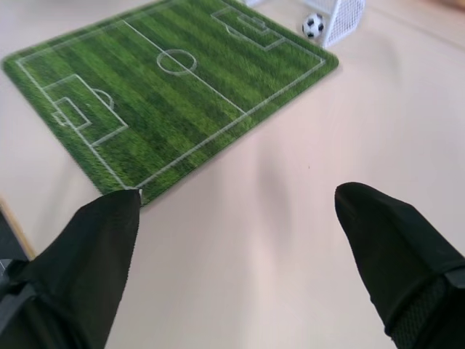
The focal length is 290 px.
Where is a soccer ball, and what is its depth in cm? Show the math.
Pixel: (314, 25)
Opposite edges: (308, 37), (319, 14)
Size in pixels = sqrt((319 - 308)**2 + (37 - 14)**2) = 25 px
True size ~ 2.5 cm
Distance from the camera = focal length * true size / size in pixels = 290 * 2.5 / 25 = 29.0 cm
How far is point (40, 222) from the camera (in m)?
0.173
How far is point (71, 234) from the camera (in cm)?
6.8
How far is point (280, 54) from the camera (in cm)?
27.2
